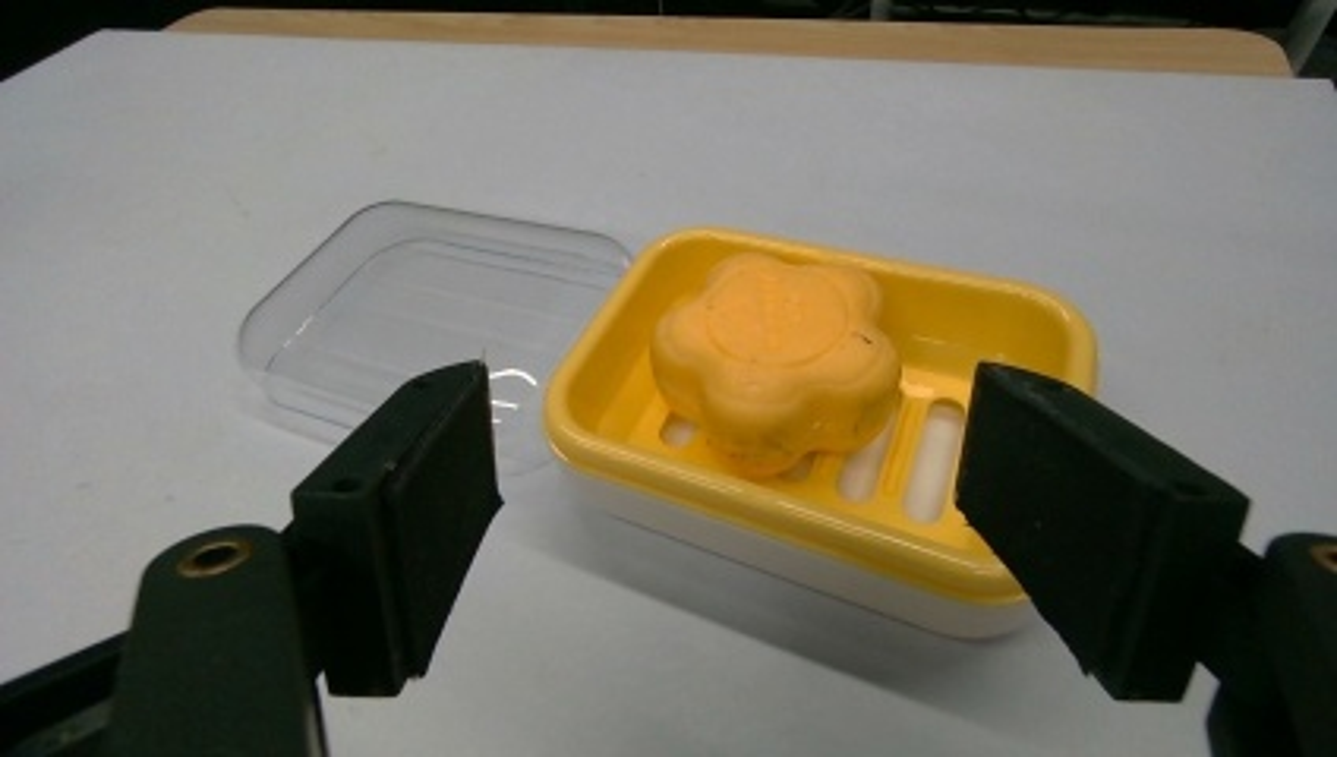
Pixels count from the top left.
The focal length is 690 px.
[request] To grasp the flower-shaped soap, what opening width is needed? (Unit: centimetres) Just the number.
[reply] 6.1
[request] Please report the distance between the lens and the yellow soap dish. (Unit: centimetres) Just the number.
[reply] 15.1
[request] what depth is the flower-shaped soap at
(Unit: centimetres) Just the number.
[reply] 16.7
